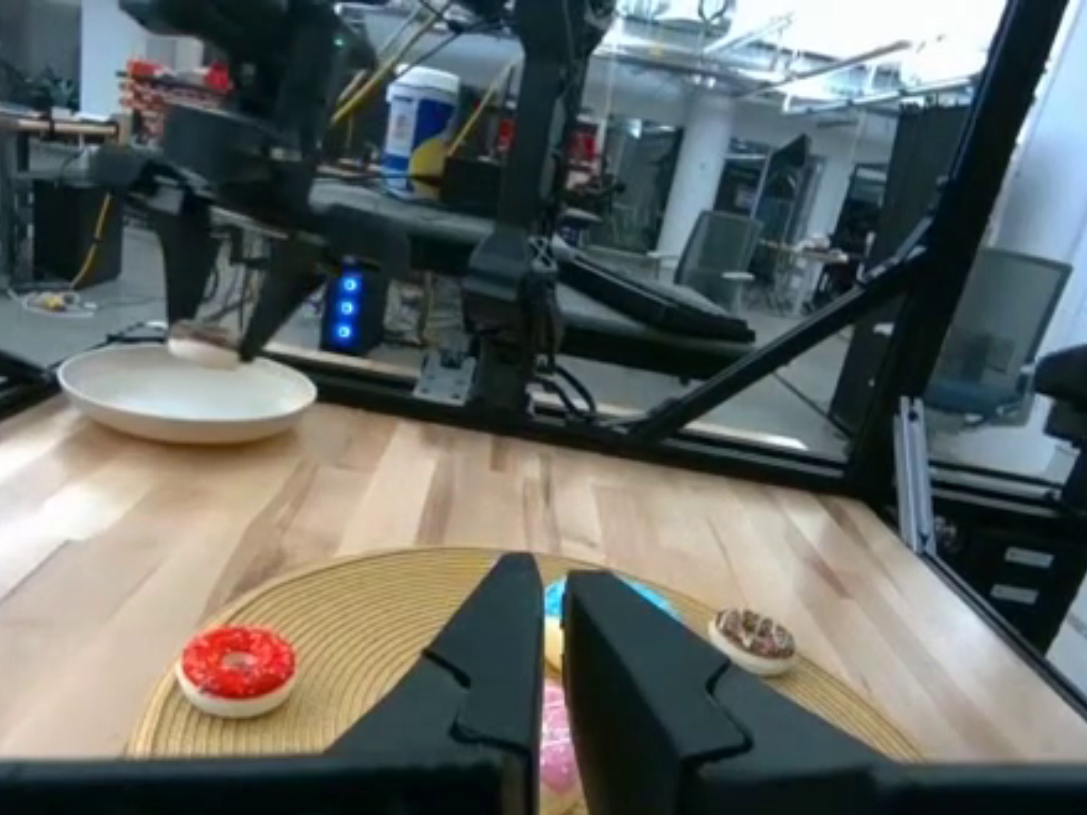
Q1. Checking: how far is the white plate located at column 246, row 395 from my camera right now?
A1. About 65.3 cm.

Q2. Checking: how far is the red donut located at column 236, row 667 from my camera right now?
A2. About 33.1 cm.

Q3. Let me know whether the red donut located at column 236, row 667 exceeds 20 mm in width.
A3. Yes.

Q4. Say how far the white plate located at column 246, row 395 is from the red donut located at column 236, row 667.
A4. About 36.2 cm.

